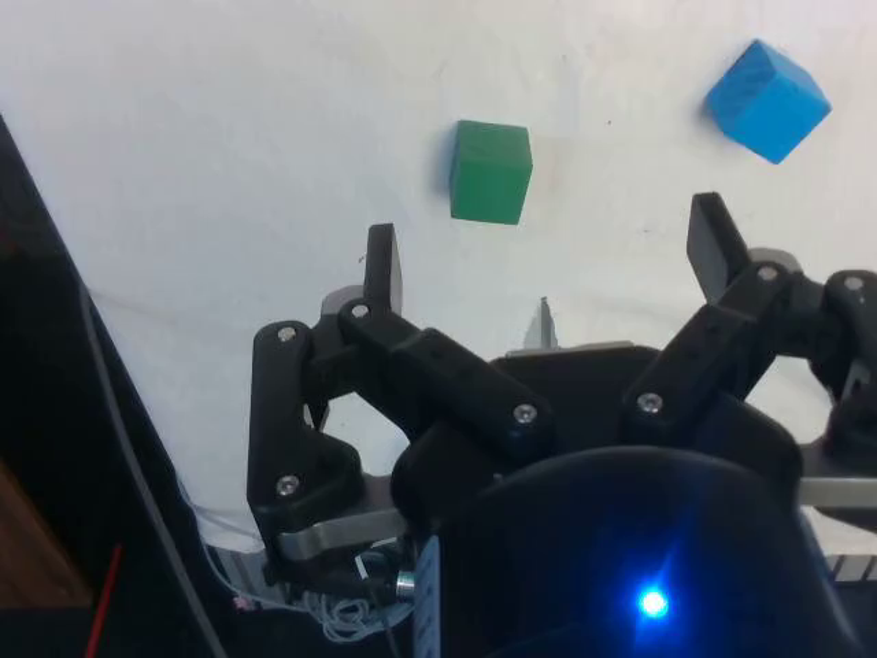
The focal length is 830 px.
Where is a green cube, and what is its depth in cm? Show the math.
Location: (492, 170)
Endpoints: (485, 221), (497, 124)
Apparent size = √((497 − 485)² + (221 − 124)²) = 98 px
True size ≈ 6.7 cm
Distance from the camera = focal length × true size ÷ apparent size = 830 × 6.7 ÷ 98 = 56.7 cm
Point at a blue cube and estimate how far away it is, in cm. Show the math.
Location: (769, 98)
Endpoints: (726, 68), (804, 138)
Apparent size = √((804 − 726)² + (138 − 68)²) = 105 px
True size ≈ 7.0 cm
Distance from the camera = focal length × true size ÷ apparent size = 830 × 7.0 ÷ 105 = 55.3 cm
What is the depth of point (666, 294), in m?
0.70
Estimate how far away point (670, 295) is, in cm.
70.4
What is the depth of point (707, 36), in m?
0.55
